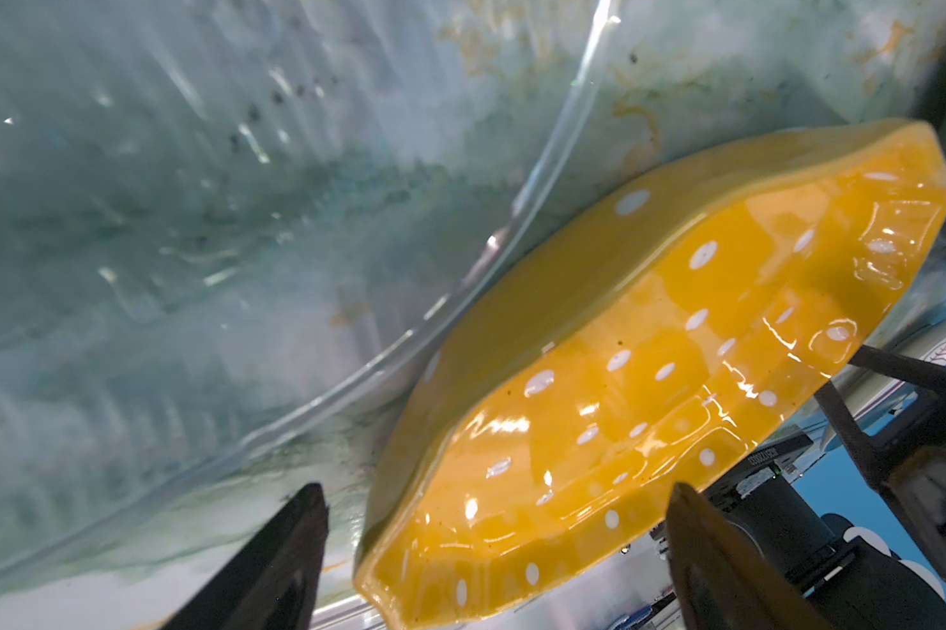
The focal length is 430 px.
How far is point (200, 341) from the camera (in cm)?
7.0
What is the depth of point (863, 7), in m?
0.09
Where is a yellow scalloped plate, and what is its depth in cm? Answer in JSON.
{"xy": [674, 323], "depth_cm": 11.7}
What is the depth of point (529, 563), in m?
0.17
